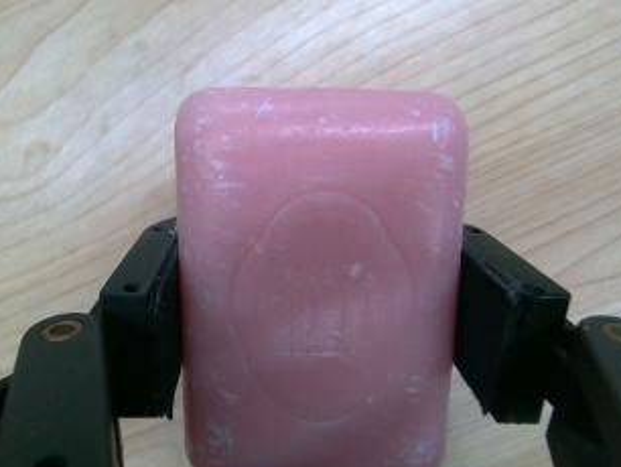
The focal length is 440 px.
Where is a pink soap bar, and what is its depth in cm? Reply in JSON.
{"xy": [321, 171], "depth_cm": 7.7}
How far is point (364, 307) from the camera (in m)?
0.081
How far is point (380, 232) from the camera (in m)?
0.079
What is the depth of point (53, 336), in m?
0.070
